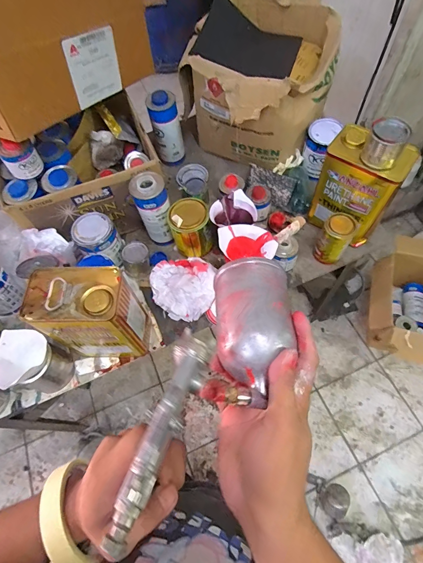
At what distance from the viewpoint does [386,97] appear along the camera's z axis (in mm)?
1130

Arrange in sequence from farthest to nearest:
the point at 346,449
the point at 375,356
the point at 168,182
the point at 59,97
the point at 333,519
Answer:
the point at 375,356 → the point at 346,449 → the point at 333,519 → the point at 168,182 → the point at 59,97

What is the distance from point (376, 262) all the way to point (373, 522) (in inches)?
40.55

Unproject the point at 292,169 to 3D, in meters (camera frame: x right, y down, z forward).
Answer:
(0.242, -0.336, 0.942)

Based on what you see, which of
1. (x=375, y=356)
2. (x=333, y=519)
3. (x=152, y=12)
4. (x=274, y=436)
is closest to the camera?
(x=274, y=436)

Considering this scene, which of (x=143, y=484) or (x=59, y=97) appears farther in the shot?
(x=59, y=97)

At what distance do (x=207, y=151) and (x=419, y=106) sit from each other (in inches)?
34.77

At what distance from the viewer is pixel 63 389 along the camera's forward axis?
28.34 inches

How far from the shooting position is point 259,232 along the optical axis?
2.408ft

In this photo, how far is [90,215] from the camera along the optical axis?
784 millimetres

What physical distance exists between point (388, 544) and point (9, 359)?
1.339 metres

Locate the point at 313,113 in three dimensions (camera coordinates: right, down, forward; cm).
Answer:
(28.4, -46.8, 87.2)

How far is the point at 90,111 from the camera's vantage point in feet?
2.781

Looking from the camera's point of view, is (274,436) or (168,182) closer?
(274,436)

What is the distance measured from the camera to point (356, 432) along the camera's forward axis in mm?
1297

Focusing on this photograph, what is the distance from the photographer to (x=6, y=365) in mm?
644

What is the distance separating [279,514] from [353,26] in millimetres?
2066

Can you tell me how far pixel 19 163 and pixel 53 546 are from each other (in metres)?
0.716

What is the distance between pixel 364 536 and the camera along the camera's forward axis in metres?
1.090

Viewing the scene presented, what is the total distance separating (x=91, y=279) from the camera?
0.559 m

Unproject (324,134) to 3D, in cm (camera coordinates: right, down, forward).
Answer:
(30.9, -40.4, 85.7)

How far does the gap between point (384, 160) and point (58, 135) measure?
802 millimetres

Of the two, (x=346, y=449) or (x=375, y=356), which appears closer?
(x=346, y=449)
